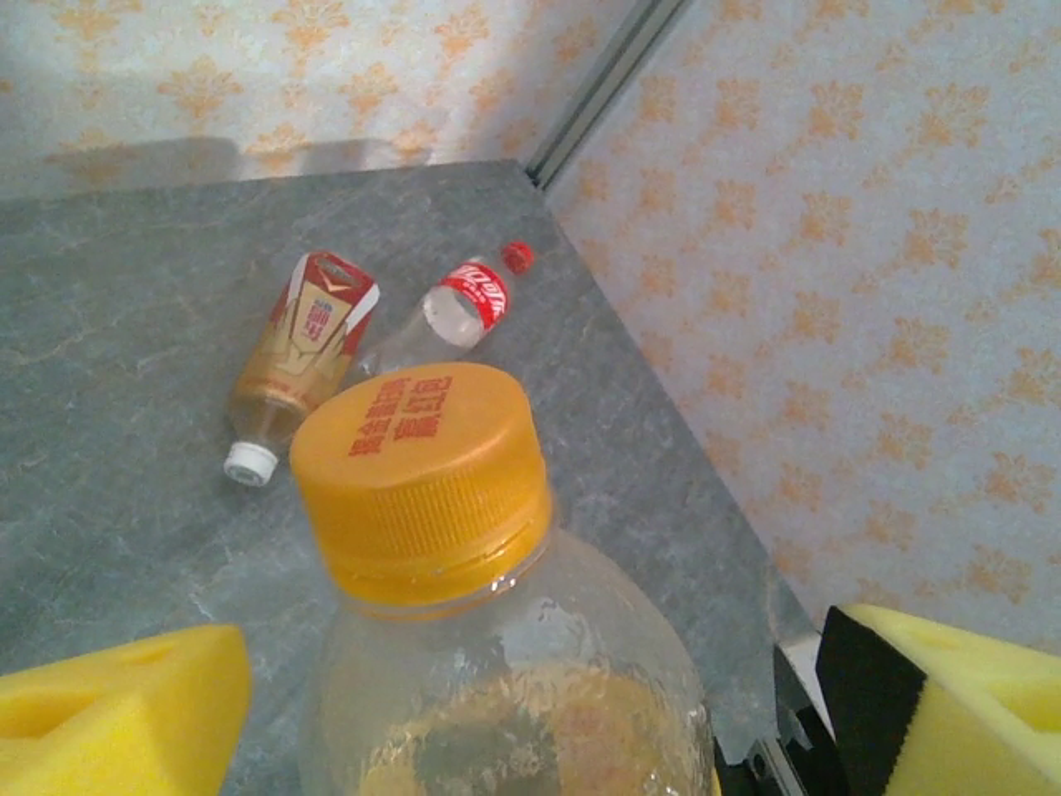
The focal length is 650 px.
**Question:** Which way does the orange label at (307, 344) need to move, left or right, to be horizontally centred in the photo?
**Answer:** right

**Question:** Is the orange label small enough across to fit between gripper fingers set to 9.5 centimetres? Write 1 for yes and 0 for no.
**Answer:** 1

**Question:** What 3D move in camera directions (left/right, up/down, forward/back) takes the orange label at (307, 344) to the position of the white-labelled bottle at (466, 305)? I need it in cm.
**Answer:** right by 10.3 centimetres, up by 4.1 centimetres, forward by 10.2 centimetres

